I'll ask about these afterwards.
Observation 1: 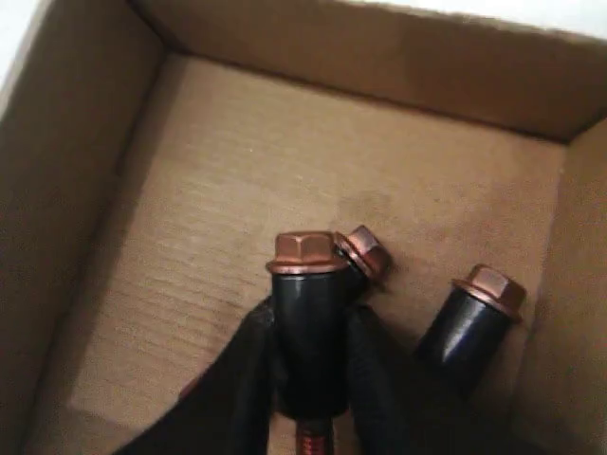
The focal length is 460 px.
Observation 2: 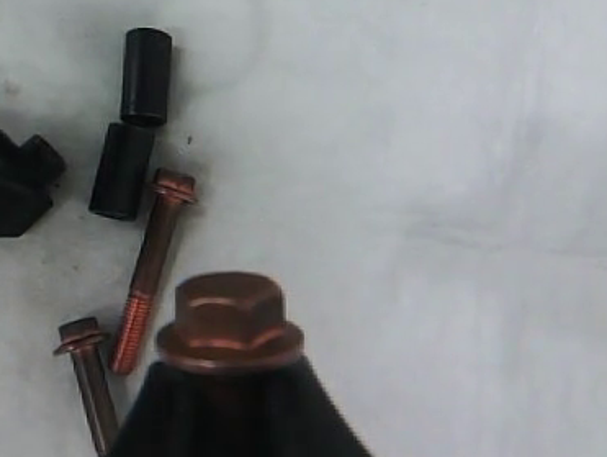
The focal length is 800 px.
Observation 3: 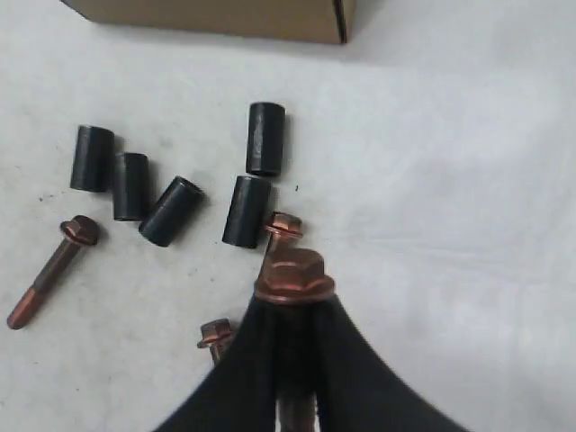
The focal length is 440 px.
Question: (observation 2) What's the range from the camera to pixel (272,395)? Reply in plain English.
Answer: It's 0.103 m away.

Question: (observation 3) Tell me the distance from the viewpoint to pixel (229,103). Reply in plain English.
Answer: Roughly 0.229 m from the viewpoint.

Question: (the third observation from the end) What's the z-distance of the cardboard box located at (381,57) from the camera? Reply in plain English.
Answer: About 0.139 m.

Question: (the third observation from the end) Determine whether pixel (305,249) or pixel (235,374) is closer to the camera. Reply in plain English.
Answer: pixel (235,374)

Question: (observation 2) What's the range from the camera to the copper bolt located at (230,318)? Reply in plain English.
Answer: I'd say 0.101 m.

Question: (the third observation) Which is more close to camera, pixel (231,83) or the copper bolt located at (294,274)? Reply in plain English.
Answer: The copper bolt located at (294,274) is closest.

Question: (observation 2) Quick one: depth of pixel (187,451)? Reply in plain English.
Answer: Close to 0.091 m.

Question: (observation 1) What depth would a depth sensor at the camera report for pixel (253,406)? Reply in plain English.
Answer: The depth is 0.089 m.

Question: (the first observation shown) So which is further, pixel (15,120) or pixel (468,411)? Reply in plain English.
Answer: Pixel (15,120) is farther.

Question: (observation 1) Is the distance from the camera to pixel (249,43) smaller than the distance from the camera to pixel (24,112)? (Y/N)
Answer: N

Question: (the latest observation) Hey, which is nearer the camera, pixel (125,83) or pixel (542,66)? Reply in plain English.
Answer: Pixel (542,66).

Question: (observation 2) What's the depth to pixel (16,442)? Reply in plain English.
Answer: About 0.288 m.

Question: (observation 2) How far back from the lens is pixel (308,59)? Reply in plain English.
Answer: 0.299 m, roughly.

